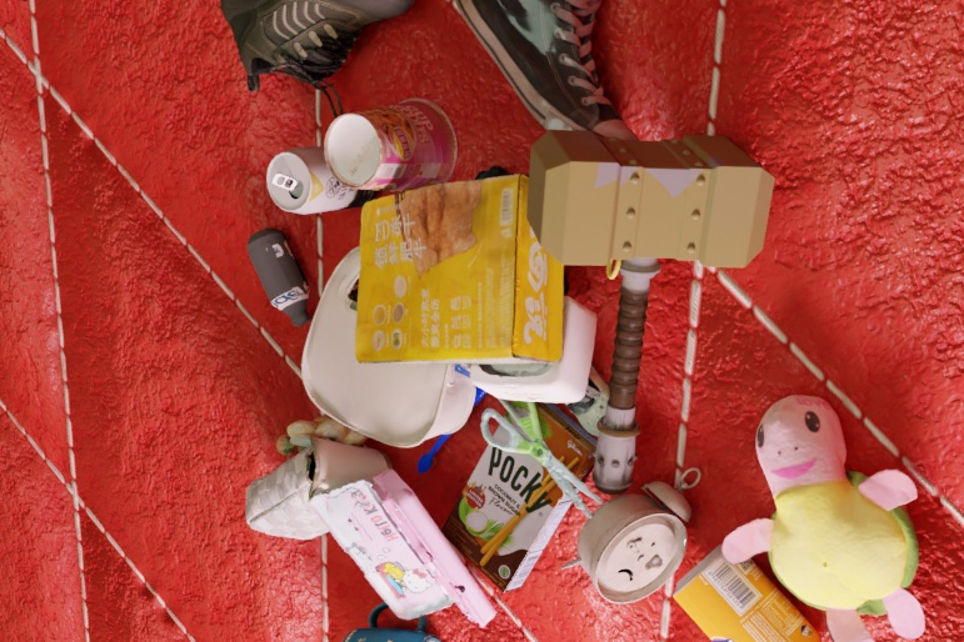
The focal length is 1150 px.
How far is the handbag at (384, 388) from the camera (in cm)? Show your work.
Edges: (327, 279), (456, 431)
Real span across the line of sight ≈ 20.7 cm
Span in the image = √((456 − 327)² + (431 − 279)²) = 199 px
Distance from the camera = focal length × real span / span in the image = 1150 × 20.7 / 199 = 119.6 cm
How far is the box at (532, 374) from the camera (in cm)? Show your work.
Edges: (487, 393), (596, 316)
Real span across the line of sight ≈ 12.7 cm
Span in the image = √((596 − 487)² + (393 − 316)²) = 133 px
Distance from the camera = focal length × real span / span in the image = 1150 × 12.7 / 133 = 109.8 cm
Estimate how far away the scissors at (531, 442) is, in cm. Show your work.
Edges: (505, 400), (585, 515)
Real span across the line of sight ≈ 13.7 cm
Span in the image = √((585 − 505)² + (515 − 400)²) = 140 px
Distance from the camera = focal length × real span / span in the image = 1150 × 13.7 / 140 = 112.5 cm
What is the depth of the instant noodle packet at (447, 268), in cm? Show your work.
Edges: (358, 275), (563, 273)
Real span across the line of sight ≈ 19.3 cm
Span in the image = √((563 − 358)² + (275 − 273)²) = 205 px
Distance from the camera = focal length × real span / span in the image = 1150 × 19.3 / 205 = 108.3 cm
